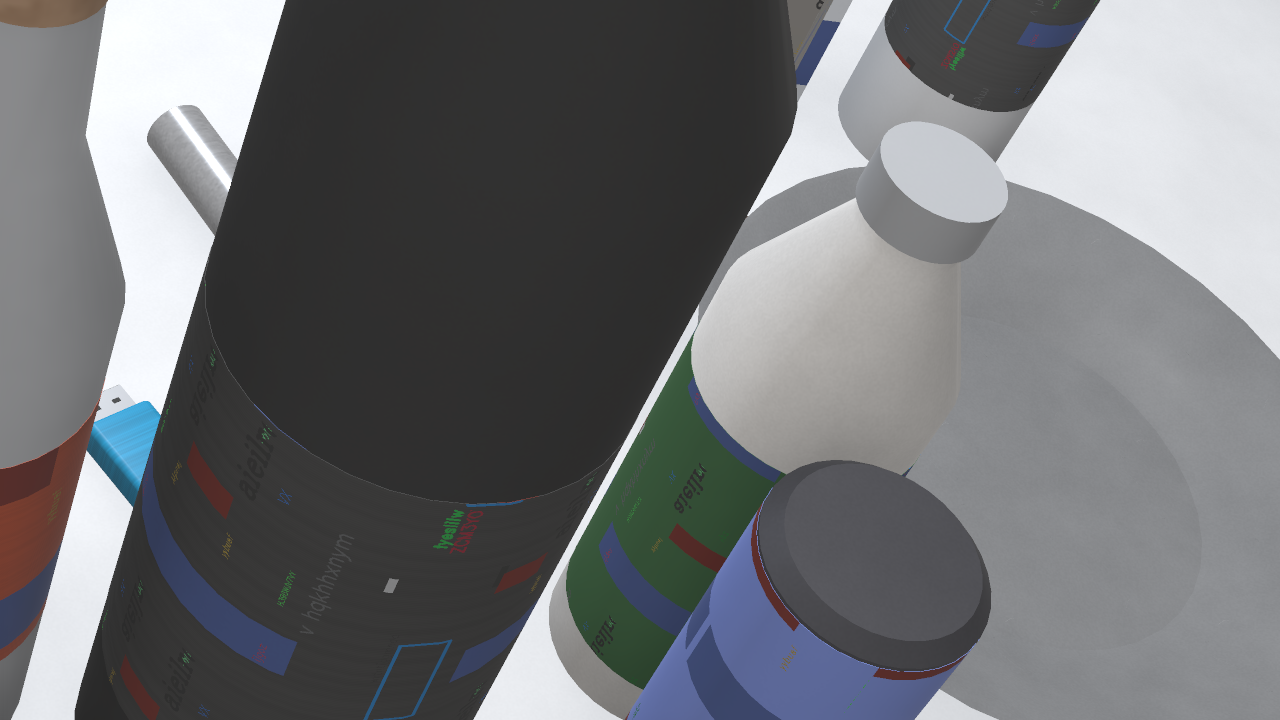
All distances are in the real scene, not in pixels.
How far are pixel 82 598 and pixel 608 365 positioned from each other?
0.708 ft

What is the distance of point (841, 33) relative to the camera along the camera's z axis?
80.5cm

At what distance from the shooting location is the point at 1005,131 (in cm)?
74.9

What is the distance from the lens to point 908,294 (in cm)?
47.2

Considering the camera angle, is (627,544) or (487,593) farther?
(627,544)

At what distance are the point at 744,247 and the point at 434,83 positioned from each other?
34.4 cm

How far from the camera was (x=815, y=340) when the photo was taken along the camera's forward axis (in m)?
0.478

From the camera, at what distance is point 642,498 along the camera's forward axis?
52.9cm

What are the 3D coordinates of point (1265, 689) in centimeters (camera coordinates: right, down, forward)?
(18.1, 9.6, 63.2)

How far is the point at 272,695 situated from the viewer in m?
0.440

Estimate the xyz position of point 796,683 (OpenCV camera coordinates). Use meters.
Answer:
(0.032, 0.066, 0.448)

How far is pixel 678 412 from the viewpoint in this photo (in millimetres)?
511

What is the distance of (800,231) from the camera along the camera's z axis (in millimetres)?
490

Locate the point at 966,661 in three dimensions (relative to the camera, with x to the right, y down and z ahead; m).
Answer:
(0.091, 0.084, 0.605)

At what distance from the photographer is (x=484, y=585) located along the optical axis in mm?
420

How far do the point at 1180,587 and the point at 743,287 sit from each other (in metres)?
0.242

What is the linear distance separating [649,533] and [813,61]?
0.848 ft

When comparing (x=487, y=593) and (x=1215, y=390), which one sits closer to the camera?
(x=487, y=593)

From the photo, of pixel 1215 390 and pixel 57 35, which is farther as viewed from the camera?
pixel 1215 390

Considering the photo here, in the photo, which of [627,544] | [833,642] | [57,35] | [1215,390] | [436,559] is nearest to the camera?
[57,35]

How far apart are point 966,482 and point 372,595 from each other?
0.294 meters

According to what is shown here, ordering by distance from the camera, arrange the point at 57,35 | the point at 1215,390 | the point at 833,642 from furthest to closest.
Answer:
1. the point at 1215,390
2. the point at 833,642
3. the point at 57,35

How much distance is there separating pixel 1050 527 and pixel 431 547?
1.017 ft
